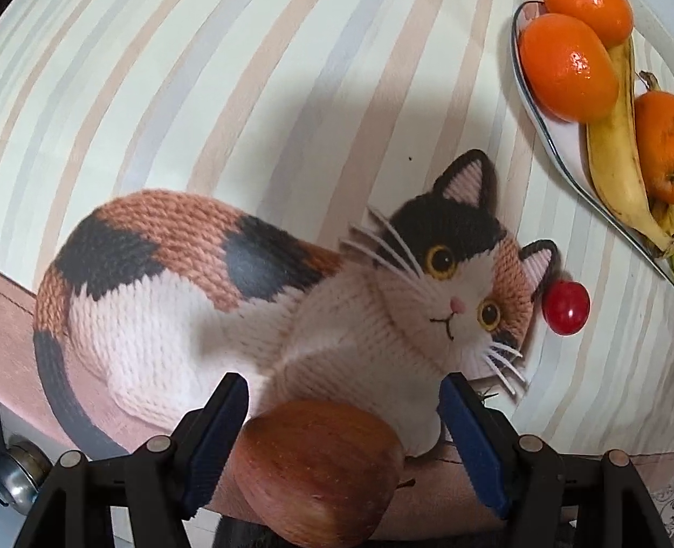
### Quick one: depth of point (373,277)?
12.6 centimetres

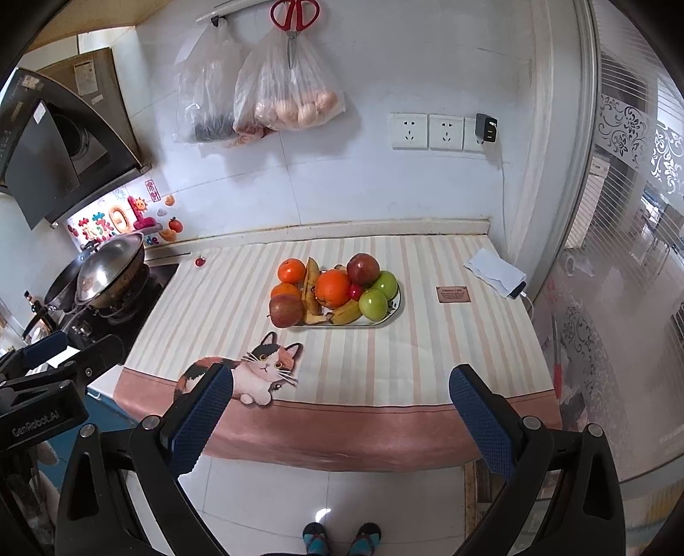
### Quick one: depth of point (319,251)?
72.1 centimetres

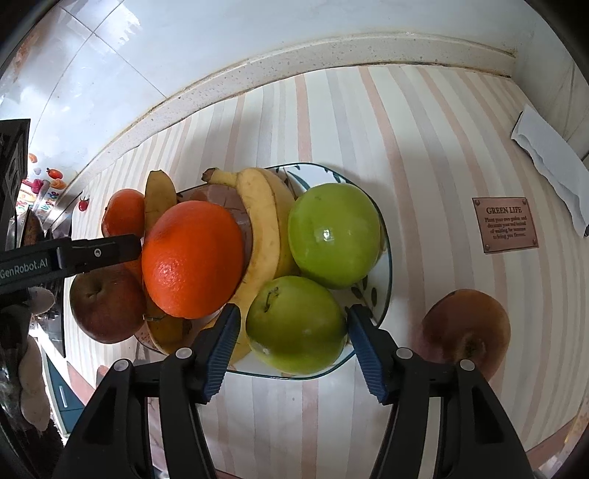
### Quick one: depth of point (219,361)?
8.0 centimetres

